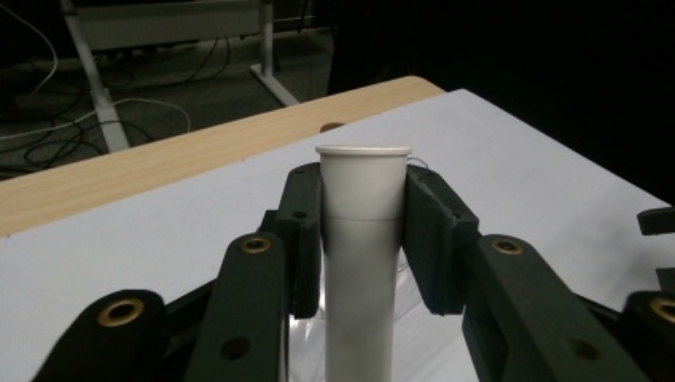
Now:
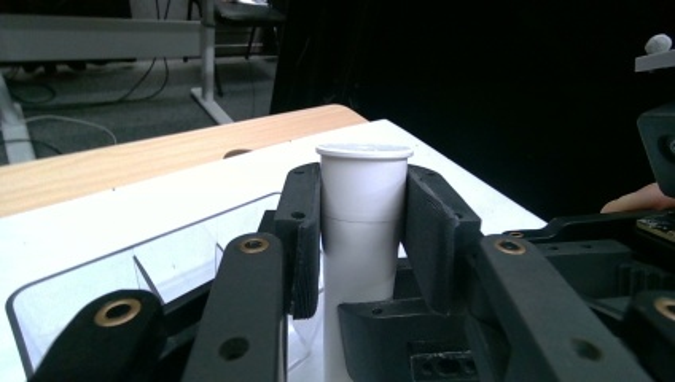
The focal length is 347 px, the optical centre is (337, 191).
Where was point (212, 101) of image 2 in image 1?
[271, 76]
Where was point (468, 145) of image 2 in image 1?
[538, 112]
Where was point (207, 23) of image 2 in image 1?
[266, 0]
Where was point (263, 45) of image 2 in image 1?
[315, 17]
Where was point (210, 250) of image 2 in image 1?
hidden
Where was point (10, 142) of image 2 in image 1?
[104, 123]
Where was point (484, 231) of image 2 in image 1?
[573, 197]
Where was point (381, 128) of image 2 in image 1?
[460, 98]
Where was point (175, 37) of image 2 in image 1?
[236, 15]
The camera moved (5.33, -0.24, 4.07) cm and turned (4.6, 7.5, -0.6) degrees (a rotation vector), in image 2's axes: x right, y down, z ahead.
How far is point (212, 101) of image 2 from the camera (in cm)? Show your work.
In image 1: (271, 76)
Lens distortion: small
Without the rotation = (271, 76) rotated by (-4.6, -7.5, 0.6) degrees = (226, 102)
Disparity in x = 226 - 212 = 14 px
Pixels from centre = 226 - 337 = -111 px
Depth = (focal length * move right - pixels from centre * move ahead) / disparity = (347 * 5.33 - (-111) * 4.07) / 14 = (1849.51 - (-451.77)) / 14 = 2301.28 / 14 = 164.4 cm
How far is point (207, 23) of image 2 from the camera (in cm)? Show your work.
In image 1: (266, 0)
Lens distortion: small
Without the rotation = (266, 0) rotated by (-4.6, -7.5, 0.6) degrees = (223, 28)
Disparity in x = 223 - 207 = 16 px
Pixels from centre = 223 - 337 = -114 px
Depth = (focal length * move right - pixels from centre * move ahead) / disparity = (347 * 5.33 - (-114) * 4.07) / 16 = (1849.51 - (-463.98)) / 16 = 2313.49 / 16 = 144.6 cm
